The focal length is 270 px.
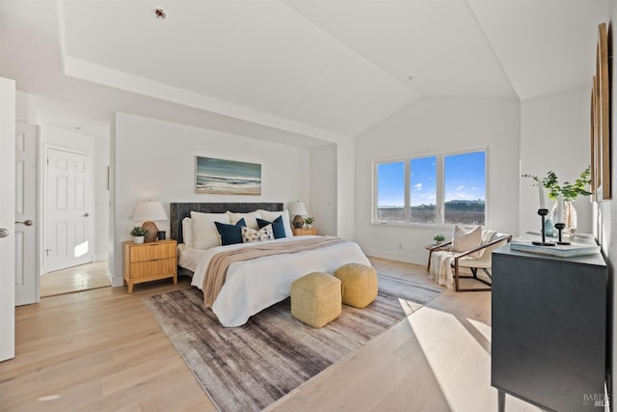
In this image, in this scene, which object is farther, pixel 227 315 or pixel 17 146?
pixel 17 146

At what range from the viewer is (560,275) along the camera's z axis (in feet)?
4.17

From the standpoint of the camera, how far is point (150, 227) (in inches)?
153

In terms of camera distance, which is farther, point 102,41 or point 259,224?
point 259,224

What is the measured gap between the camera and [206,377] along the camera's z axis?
6.11 ft

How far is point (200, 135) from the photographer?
4.65 m

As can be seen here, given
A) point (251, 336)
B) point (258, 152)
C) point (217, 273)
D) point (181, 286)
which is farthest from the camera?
point (258, 152)

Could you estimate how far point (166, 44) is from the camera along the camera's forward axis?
2.88 metres

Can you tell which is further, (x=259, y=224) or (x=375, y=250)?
(x=375, y=250)

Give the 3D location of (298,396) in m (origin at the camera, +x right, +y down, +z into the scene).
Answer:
(-0.06, 1.18, 1.70)

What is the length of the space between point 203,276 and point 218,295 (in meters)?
0.53

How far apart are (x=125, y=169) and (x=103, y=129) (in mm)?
1720

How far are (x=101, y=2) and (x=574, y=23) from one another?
3.76 metres

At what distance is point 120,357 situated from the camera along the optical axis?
2.10 meters

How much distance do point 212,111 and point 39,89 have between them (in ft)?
6.17

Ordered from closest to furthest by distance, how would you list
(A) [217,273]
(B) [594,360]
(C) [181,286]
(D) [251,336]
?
(B) [594,360] → (D) [251,336] → (A) [217,273] → (C) [181,286]

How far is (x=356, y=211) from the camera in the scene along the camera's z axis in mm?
6160

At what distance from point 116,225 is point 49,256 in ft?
6.23

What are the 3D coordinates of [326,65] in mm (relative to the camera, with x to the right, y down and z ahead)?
(243, -1916, 3721)

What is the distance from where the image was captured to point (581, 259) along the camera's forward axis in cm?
130

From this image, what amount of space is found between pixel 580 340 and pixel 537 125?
3012 millimetres

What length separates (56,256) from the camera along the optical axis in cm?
472

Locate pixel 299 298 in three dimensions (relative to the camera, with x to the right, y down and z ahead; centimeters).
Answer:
(-9, 90, 267)
